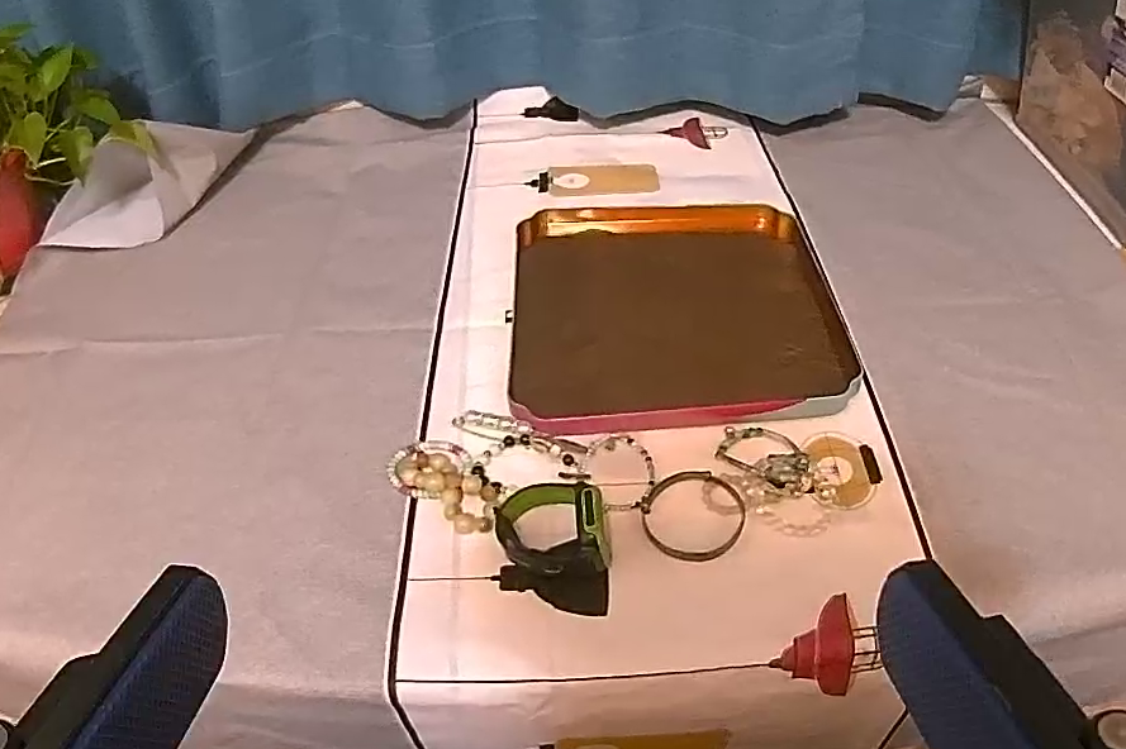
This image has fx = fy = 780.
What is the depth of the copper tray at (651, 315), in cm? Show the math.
Physical span ≈ 26.3 cm
Edge pixels: (513, 321), (840, 315)
Span in pixels = sqrt((840 - 513)^2 + (321 - 315)^2) = 327 px
Depth = focal length * physical span / span in pixels = 780 * 26.3 / 327 = 62.7 cm
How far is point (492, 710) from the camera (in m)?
0.403
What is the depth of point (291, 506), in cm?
49.6
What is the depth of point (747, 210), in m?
0.700
